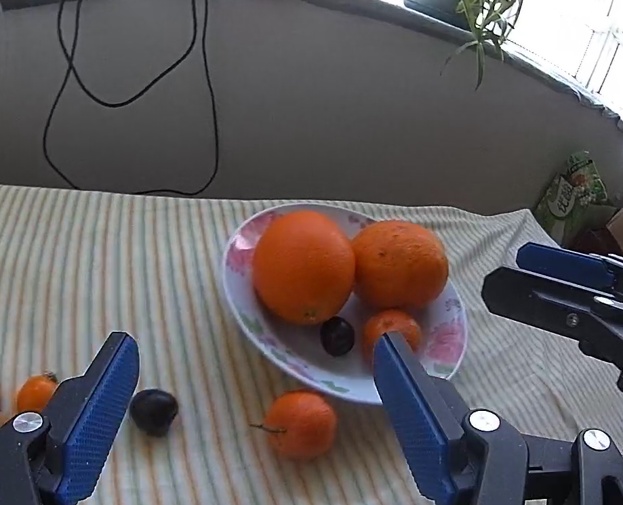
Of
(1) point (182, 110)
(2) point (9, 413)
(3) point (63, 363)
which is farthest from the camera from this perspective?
(1) point (182, 110)

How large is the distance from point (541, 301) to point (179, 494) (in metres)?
0.180

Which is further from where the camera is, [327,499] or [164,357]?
[164,357]

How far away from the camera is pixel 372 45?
1.697 ft

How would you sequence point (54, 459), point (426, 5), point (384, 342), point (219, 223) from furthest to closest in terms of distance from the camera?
point (426, 5) → point (219, 223) → point (384, 342) → point (54, 459)

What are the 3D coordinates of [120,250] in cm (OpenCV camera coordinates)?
(-13.7, 0.0, 27.7)

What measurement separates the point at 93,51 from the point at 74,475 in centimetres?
48.5

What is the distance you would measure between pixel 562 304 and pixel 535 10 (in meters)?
1.829

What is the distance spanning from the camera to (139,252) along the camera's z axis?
0.930ft

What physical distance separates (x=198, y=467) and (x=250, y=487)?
1.11 inches

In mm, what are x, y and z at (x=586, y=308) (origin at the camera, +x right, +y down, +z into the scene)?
(96, 20, 120)

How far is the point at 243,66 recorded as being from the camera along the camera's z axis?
1.591 feet

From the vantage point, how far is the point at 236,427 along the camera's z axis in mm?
213

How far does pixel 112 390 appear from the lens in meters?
0.091

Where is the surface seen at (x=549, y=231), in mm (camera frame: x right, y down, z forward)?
(558, -41, 856)

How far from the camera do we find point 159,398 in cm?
19.1

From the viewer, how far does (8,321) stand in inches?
8.04

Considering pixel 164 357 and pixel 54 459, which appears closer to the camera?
pixel 54 459

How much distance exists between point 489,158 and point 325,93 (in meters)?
0.377

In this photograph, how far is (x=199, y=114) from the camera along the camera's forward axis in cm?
50.9

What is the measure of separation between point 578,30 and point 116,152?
2048 millimetres

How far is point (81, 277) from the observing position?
247 mm

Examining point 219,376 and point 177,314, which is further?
point 177,314
